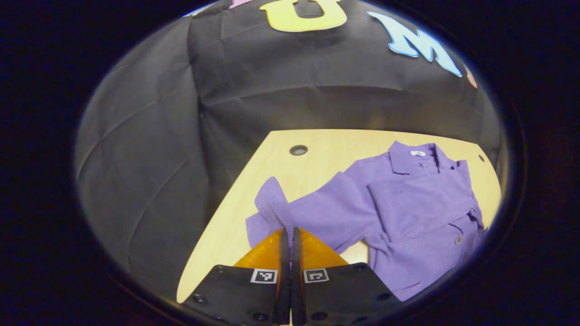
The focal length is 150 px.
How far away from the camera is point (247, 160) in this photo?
86.0cm

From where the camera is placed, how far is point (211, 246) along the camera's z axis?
0.745 ft

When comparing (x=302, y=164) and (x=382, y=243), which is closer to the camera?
(x=382, y=243)

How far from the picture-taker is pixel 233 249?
0.725ft

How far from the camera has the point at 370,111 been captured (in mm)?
435

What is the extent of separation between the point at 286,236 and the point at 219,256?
0.205m

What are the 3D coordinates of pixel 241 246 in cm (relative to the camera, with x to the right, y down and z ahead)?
(-9.0, 17.3, 22.5)

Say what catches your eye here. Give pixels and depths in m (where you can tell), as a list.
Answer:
- sleeve (317, 211): 0.258 m
- chest (416, 204)
- tabletop (253, 176): 0.395 m

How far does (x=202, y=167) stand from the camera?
30.07 inches

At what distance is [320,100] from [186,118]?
699mm

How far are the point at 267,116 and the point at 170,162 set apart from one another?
562 mm

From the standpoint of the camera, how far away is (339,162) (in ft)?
1.187

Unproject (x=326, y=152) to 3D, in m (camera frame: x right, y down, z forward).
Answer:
(0.109, -0.045, 0.406)

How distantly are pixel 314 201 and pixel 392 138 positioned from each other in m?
0.391

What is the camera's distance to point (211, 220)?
28.8 centimetres

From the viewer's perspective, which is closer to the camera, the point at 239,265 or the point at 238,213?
the point at 239,265

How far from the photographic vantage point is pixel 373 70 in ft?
1.076

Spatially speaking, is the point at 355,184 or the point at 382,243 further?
the point at 355,184
